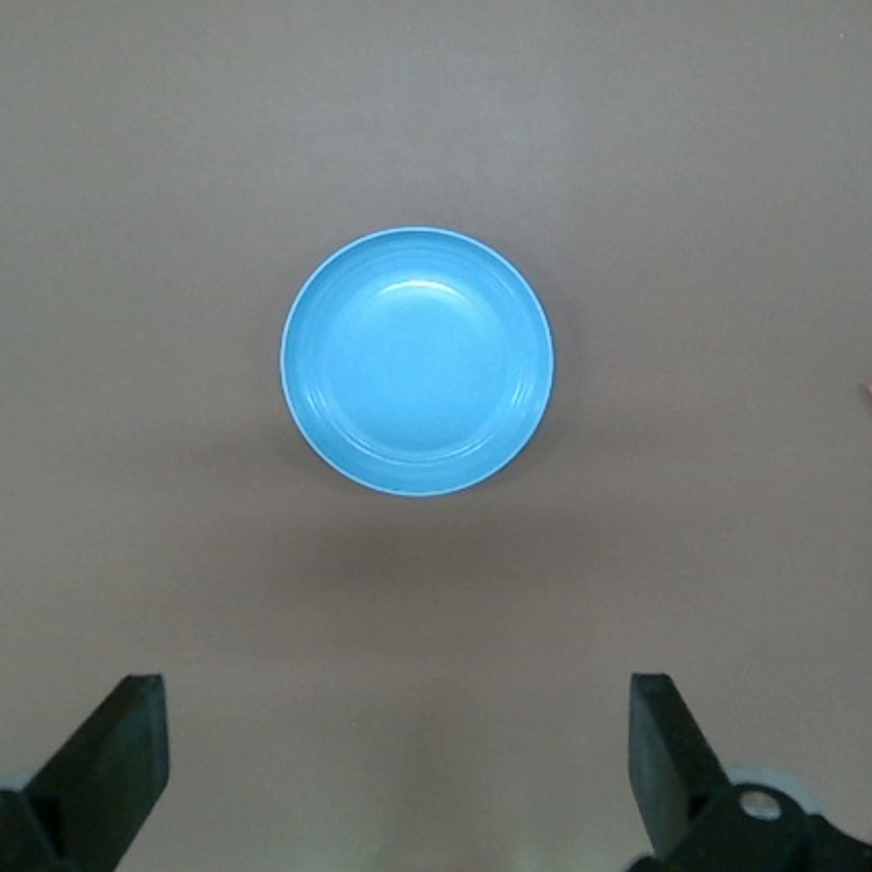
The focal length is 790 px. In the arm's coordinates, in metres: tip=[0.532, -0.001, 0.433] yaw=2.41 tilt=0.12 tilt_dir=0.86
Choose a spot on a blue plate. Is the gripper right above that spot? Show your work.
Blue plate: at (414, 339)
Spot straight below the gripper: (434, 358)
Gap right in the picture ≈ -0.015 m
Gap up in the picture ≈ 0.015 m
Picture right, in the arm's axes = (cos(yaw), sin(yaw)) = (cos(2.41), sin(2.41)) = (-0.744, 0.668)
Picture up, in the arm's axes = (-sin(yaw), cos(yaw)) = (-0.668, -0.744)
Move = gap right * picture right + gap up * picture up = -0.015 * (-0.744, 0.668) + 0.015 * (-0.668, -0.744) = (0.001, -0.021) m
Goal = tip + move = (0.532, -0.001) + (0.001, -0.021) = (0.533, -0.022) m
Length of the move = sqrt(0.001^2 + (-0.021)^2) = 0.021 m
Lined up (within 0.02 m)? 0.021 >= 0.02, so no
